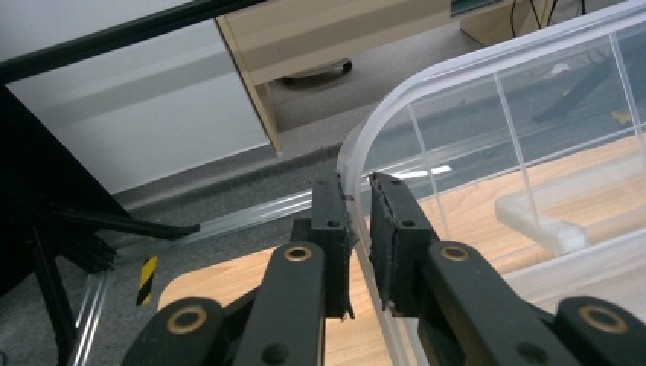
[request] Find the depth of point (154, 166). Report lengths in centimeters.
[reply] 132.8 cm from the camera.
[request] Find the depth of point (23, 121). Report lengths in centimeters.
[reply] 86.8 cm from the camera.
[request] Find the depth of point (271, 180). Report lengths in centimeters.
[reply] 133.4 cm from the camera.
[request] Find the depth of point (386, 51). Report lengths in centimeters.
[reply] 182.0 cm from the camera.
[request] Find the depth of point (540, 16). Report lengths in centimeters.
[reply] 127.3 cm from the camera.
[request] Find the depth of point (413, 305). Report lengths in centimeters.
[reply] 8.9 cm from the camera.
